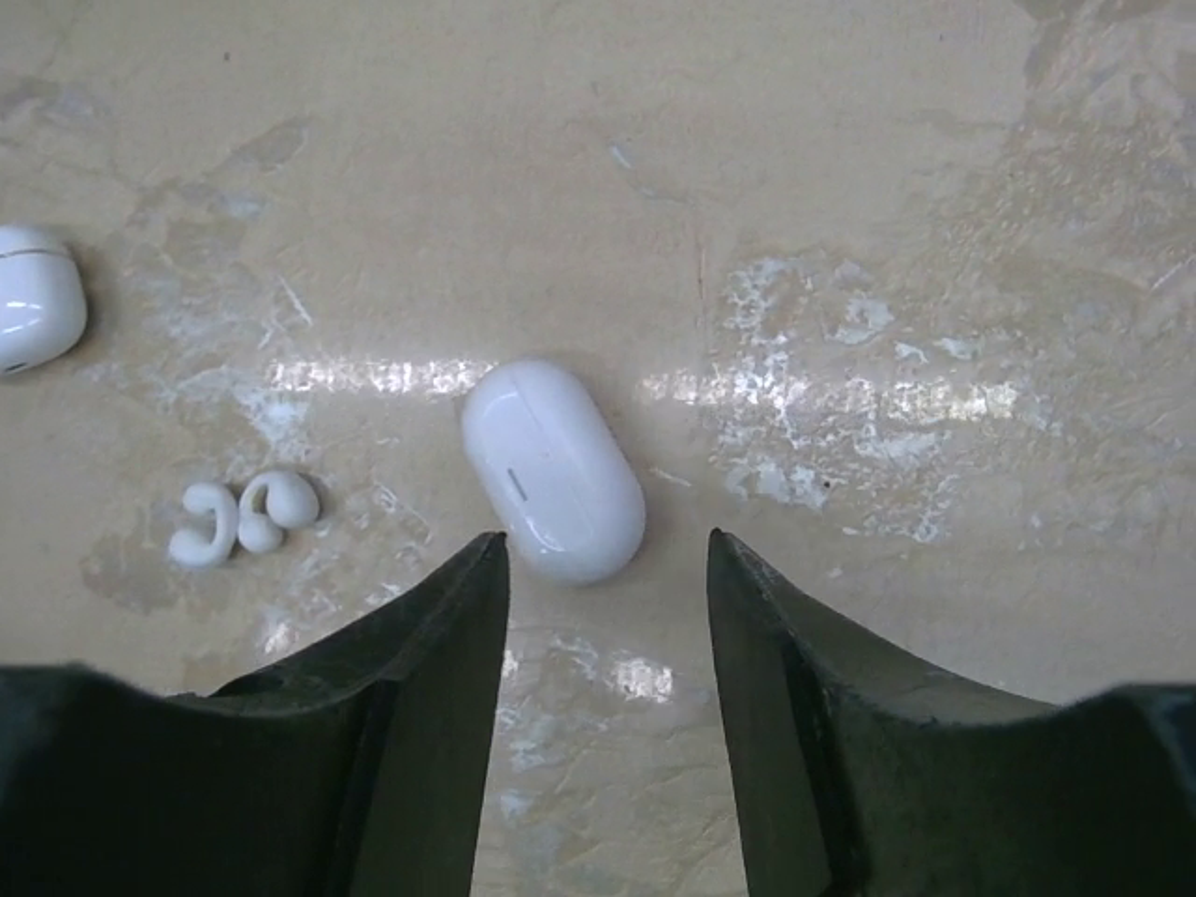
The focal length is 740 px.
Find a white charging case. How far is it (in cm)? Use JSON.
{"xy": [546, 456], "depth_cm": 20.0}
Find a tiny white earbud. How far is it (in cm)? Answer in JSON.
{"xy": [197, 552], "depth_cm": 22.7}
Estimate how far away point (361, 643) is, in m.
0.088
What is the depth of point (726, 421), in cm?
21.7
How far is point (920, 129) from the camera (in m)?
0.211
